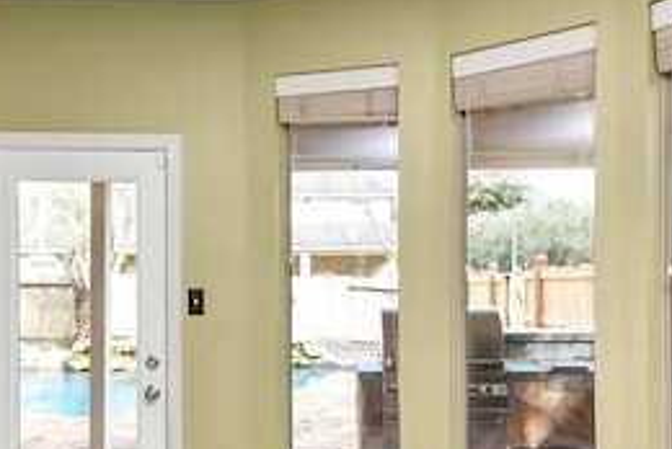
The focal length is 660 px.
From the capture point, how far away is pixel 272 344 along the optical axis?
9.21 feet

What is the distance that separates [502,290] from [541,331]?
214mm

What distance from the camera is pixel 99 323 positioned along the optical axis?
281 centimetres

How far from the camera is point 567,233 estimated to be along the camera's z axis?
7.97 ft

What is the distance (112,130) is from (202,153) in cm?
39

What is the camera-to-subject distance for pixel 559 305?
2.42 m

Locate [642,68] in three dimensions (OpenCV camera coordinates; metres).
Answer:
(1.00, -0.49, 2.20)

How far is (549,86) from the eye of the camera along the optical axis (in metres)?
2.40

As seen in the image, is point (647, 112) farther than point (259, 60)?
No

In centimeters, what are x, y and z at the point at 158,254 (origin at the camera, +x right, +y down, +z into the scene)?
(-76, 14, 284)

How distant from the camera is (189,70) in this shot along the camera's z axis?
2917 millimetres

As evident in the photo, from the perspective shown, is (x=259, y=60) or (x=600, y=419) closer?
(x=600, y=419)

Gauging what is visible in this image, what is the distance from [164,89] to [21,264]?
970mm

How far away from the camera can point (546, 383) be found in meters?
2.47

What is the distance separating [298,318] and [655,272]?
1427 millimetres

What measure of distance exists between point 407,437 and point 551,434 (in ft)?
1.83

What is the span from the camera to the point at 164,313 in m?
2.81

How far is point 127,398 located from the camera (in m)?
2.78

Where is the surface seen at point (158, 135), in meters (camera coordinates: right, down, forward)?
(-0.76, -0.36, 2.88)

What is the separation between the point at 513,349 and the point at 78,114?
2.06m

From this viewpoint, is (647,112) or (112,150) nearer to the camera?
(647,112)
